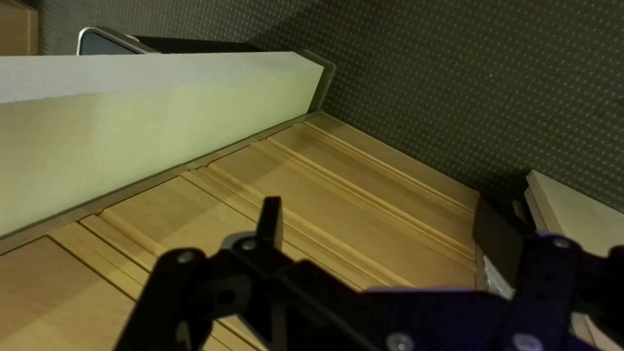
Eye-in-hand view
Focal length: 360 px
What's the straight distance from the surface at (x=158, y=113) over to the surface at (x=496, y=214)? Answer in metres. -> 0.591
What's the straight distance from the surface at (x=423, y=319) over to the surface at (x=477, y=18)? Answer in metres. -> 1.289
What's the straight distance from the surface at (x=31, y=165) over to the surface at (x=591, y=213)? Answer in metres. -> 1.279
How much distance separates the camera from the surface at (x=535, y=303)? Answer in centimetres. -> 8.2
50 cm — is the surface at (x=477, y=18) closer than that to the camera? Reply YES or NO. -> NO
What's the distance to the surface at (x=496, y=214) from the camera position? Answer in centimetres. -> 14.3
